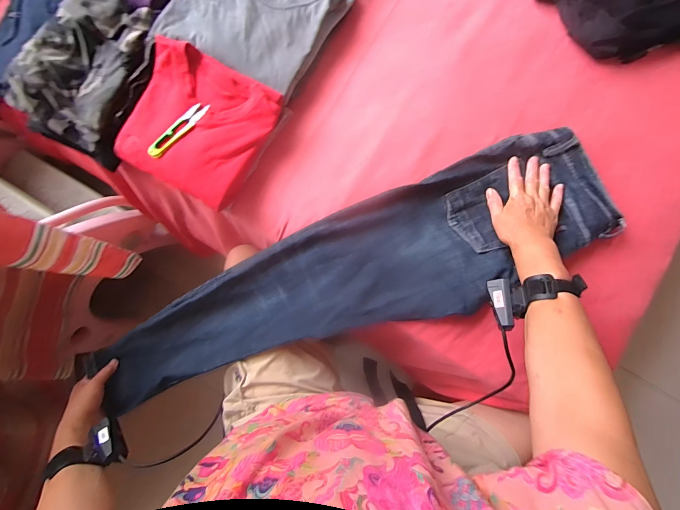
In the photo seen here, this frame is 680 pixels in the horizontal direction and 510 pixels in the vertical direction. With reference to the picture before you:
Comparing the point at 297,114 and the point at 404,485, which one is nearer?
the point at 404,485

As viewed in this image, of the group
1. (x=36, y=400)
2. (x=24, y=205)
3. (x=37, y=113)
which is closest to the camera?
(x=37, y=113)

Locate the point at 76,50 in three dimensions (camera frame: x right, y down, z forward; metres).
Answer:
(-0.448, -0.349, 0.523)

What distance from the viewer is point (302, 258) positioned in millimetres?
544

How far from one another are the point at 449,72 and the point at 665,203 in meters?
0.440

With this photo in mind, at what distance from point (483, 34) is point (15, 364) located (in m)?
1.118

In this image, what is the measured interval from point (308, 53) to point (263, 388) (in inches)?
23.29

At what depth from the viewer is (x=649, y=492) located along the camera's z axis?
23.7 cm

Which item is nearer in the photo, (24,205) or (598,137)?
(598,137)

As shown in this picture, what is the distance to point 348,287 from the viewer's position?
528 mm

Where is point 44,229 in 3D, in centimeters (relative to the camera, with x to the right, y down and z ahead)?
(-51.7, -4.4, 53.8)

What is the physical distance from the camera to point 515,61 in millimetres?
564

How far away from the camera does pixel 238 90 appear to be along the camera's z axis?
1.667 feet

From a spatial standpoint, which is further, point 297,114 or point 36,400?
point 36,400

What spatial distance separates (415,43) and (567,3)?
0.886 ft

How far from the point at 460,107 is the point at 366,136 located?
180 mm

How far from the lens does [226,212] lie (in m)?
0.583

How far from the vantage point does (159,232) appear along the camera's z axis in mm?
939

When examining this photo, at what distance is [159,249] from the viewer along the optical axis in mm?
939

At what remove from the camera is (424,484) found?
27.8 cm

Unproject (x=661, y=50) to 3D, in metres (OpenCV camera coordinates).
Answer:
(0.581, -0.370, 0.554)

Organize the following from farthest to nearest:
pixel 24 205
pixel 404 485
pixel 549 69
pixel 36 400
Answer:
pixel 36 400 → pixel 24 205 → pixel 549 69 → pixel 404 485

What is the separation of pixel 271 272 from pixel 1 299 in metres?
0.490
